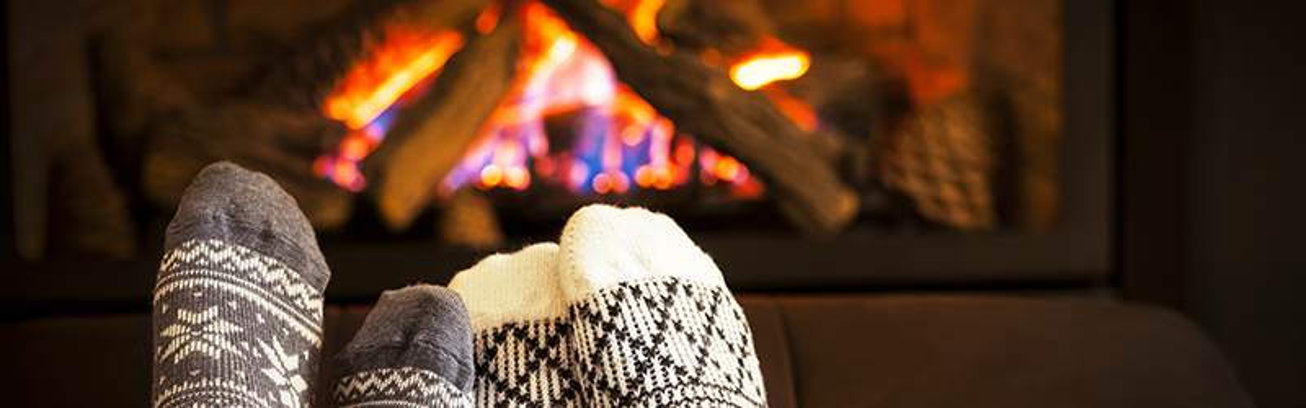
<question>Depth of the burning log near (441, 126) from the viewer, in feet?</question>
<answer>about 4.4 feet</answer>
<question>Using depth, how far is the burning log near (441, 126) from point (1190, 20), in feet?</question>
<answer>about 3.3 feet</answer>
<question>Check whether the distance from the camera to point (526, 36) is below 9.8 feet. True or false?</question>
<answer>true</answer>
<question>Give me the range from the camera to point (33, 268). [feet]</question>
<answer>about 4.3 feet</answer>
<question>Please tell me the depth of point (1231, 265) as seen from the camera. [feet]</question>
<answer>about 4.7 feet</answer>
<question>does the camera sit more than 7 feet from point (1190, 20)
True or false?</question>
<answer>false</answer>
